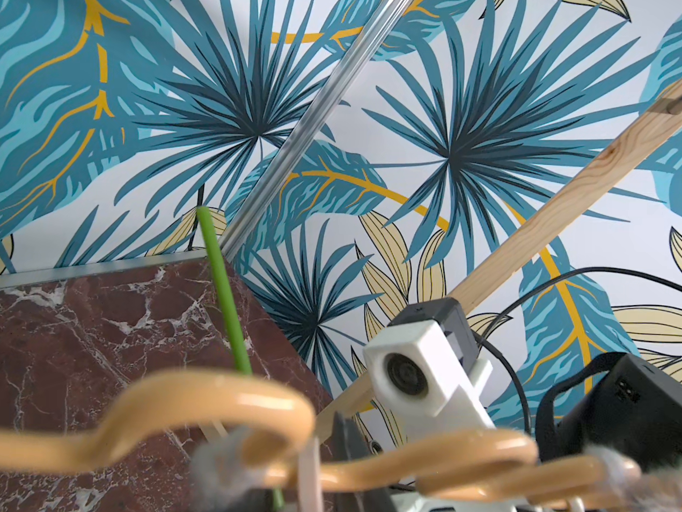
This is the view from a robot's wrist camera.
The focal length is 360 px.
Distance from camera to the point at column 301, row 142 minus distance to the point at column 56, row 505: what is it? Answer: It's 0.42 meters deeper.
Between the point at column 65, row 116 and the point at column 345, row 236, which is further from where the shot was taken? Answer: The point at column 345, row 236.
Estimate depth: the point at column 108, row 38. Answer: Around 0.34 meters.
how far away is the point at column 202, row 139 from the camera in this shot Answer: Close to 0.55 meters.
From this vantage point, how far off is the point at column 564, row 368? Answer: Close to 0.63 meters.
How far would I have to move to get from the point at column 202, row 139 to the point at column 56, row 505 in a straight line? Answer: Best guess: 0.46 meters.
